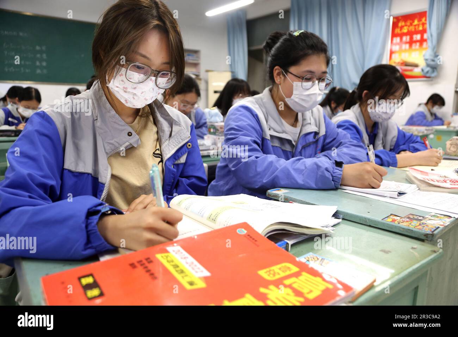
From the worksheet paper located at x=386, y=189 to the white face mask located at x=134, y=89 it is 0.615 meters.
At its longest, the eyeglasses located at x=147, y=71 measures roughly 0.113 meters.
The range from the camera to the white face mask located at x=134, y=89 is 0.902 meters.
